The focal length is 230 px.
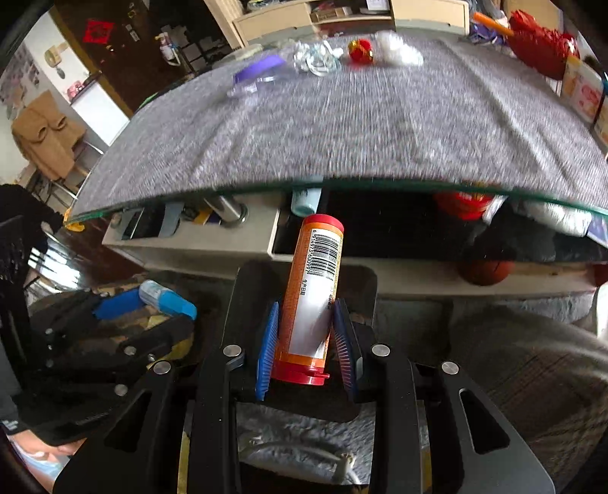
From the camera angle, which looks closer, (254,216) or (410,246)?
(410,246)

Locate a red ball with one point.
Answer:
[361,51]

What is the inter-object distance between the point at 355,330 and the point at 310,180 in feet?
0.347

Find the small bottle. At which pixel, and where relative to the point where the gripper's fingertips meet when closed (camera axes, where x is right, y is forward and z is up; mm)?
[165,298], offset (-96, 10, 3)

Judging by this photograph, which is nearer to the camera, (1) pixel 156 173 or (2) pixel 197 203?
(1) pixel 156 173

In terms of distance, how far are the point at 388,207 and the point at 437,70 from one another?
0.706ft

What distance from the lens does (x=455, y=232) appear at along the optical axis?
0.283 meters

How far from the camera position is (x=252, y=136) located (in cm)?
19.9

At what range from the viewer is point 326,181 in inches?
6.09

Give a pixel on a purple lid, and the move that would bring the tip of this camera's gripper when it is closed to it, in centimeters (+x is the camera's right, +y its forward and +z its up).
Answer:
(258, 68), offset (-5.3, 7.9, 24.6)

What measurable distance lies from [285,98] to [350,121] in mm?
95

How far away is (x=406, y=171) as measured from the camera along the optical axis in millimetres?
137

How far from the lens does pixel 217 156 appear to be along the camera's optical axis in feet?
0.657

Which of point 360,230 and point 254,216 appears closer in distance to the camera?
point 360,230

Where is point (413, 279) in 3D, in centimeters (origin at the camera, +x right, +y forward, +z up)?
(21.1, 41.2, -5.6)

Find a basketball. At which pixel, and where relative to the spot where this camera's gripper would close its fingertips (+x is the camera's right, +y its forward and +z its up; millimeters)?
(485,270), offset (289, 162, 4)

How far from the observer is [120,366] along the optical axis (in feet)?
0.260

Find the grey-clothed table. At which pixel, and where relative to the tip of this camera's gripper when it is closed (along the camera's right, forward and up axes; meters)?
(342, 125), offset (0.031, 0.044, 0.139)

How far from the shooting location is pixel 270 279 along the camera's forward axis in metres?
0.308

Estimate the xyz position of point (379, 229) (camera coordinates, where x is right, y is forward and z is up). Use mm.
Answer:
(107, 319, 29)

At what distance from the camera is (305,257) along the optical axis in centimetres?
12.7

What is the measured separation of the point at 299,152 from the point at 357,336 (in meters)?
0.139
